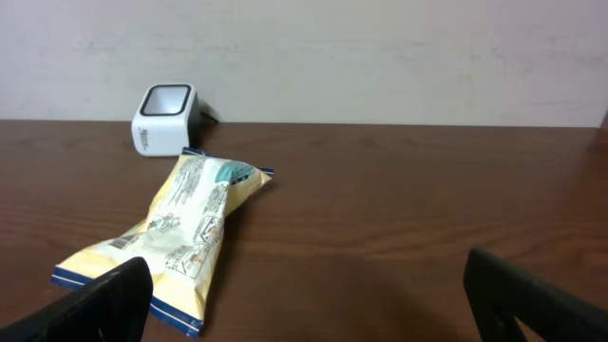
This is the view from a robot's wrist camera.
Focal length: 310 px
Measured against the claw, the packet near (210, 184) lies left.
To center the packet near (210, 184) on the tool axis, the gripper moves 9.8 cm left and 8.0 cm down.
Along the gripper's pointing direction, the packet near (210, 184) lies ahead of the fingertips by 22.0 cm.
